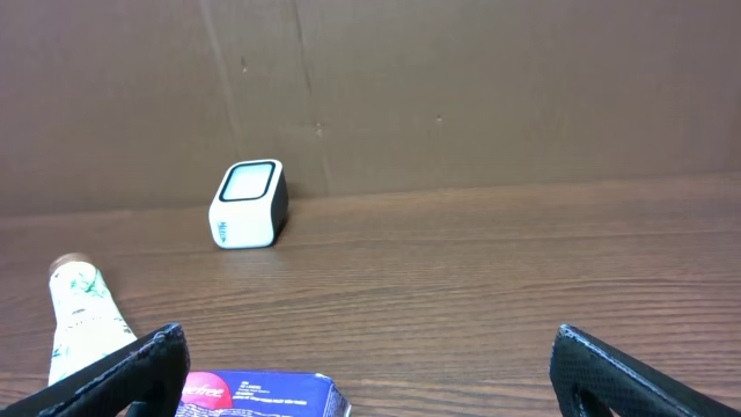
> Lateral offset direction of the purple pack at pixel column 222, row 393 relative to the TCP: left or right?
left
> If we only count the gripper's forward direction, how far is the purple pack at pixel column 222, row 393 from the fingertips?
roughly 0.093 m
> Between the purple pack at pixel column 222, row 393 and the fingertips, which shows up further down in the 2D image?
the purple pack at pixel column 222, row 393
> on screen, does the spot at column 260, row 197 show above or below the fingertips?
above
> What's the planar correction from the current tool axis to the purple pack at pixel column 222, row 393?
left 0.091 m; down 0.134 m
